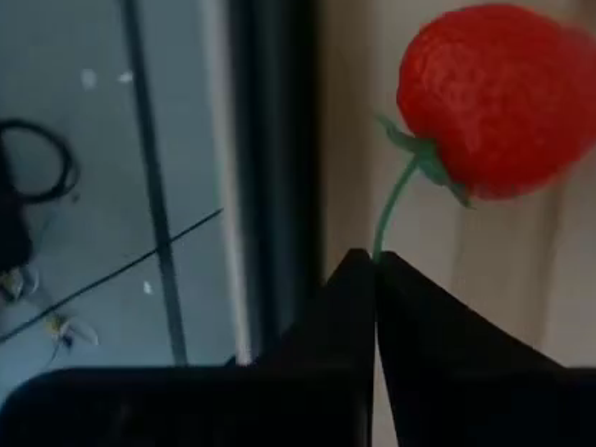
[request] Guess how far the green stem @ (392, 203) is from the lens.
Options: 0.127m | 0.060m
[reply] 0.127m
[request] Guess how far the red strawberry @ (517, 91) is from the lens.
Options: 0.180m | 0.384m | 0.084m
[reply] 0.084m
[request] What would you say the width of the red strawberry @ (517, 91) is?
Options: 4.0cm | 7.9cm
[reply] 4.0cm
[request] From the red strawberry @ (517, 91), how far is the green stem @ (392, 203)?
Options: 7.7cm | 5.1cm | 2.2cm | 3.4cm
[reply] 5.1cm
